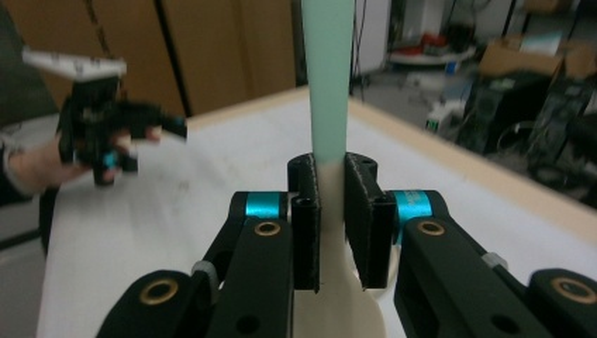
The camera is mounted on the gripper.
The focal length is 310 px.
Tell me the distance from the viewpoint to the spoon at (328,106). -> About 88 mm.
depth of point (148,320) -> About 45 mm.
Is it the case that point (287,66) is closer to the camera than point (431,172)? Answer yes or no. -> No.
Estimate the distance that separates point (287,66) and the spoon at (328,106). -> About 2252 mm.
Does point (590,113) or point (538,217) sit farther from the camera? -> Point (590,113).
